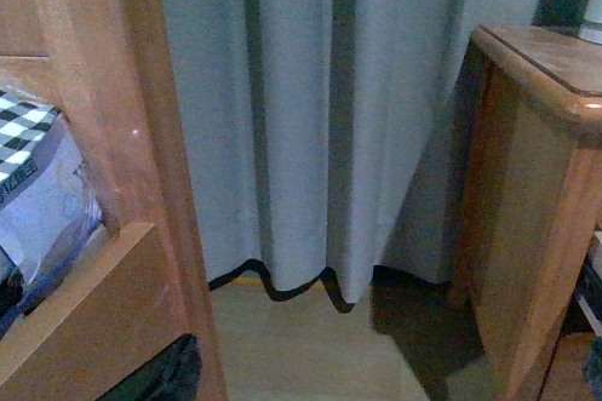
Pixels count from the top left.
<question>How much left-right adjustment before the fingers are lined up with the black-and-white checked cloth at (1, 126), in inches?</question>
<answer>9.0 in to the left</answer>
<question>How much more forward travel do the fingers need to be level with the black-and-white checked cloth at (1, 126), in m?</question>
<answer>0.228 m</answer>
